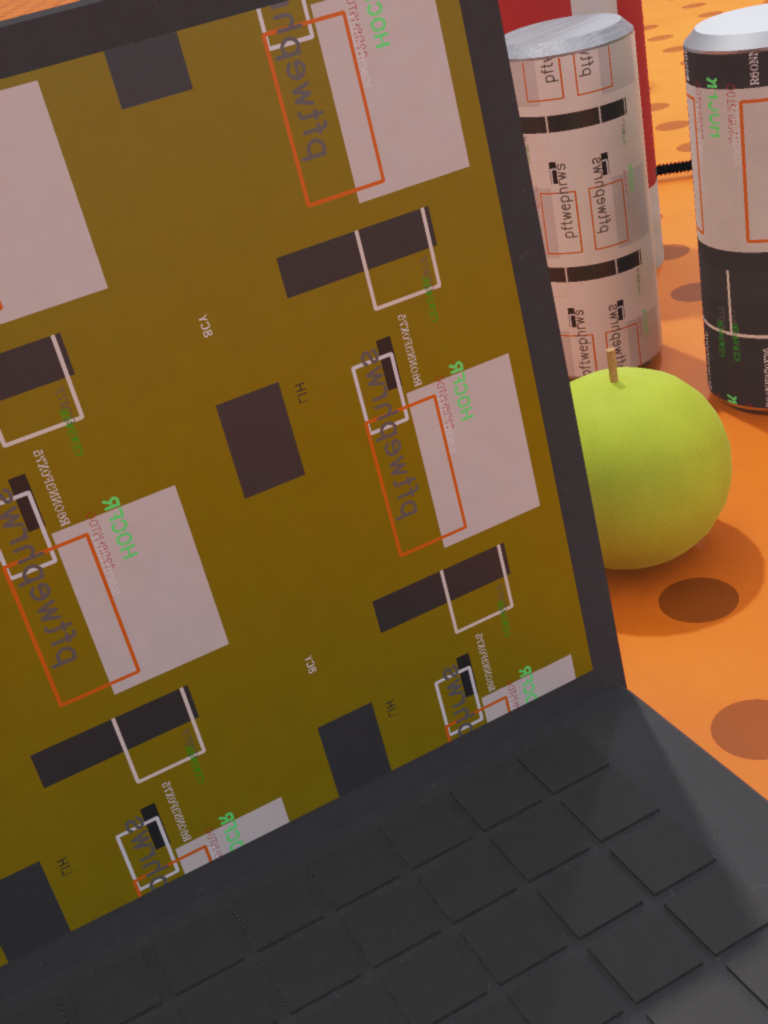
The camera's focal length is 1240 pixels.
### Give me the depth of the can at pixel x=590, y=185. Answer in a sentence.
The depth at the can at pixel x=590, y=185 is 45.9cm.

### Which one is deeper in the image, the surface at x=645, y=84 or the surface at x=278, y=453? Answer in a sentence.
Ranking the surface at x=278, y=453 and the surface at x=645, y=84 by depth, the farther comes out as the surface at x=645, y=84.

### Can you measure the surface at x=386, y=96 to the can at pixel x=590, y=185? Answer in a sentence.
The estimated distance from the can at pixel x=590, y=185 to the surface at x=386, y=96 is 22.9cm.

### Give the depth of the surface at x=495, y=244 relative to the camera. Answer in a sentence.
The surface at x=495, y=244 lies at roughly 26.6cm from the camera.

